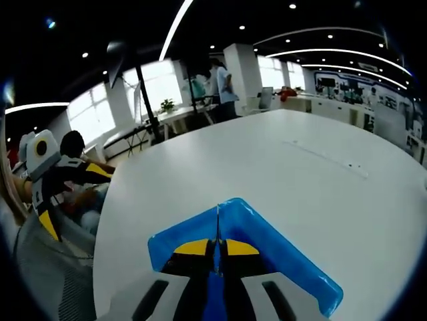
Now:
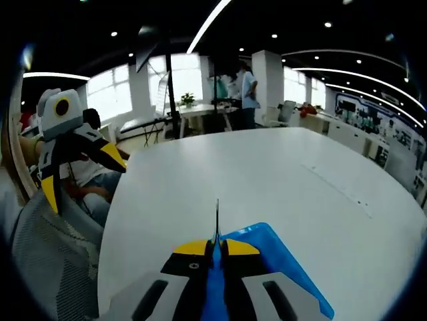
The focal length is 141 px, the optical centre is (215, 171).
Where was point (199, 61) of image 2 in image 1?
[173, 66]
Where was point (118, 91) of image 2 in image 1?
[98, 111]
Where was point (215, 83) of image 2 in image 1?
[190, 84]
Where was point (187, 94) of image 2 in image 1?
[166, 100]
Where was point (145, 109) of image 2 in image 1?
[127, 124]
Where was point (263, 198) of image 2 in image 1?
[248, 181]
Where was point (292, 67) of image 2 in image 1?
[265, 54]
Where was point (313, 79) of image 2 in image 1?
[288, 63]
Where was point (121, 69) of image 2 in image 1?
[98, 88]
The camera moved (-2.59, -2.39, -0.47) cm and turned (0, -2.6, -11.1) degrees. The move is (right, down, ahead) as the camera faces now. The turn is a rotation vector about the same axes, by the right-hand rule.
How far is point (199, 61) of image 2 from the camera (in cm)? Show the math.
Match in image 1: (173, 66)
Lens distortion: too large to triangulate
Depth by eye: about 323.6 cm
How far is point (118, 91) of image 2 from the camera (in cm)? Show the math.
Match in image 1: (98, 111)
Lens distortion: too large to triangulate
Depth by eye: about 287.5 cm
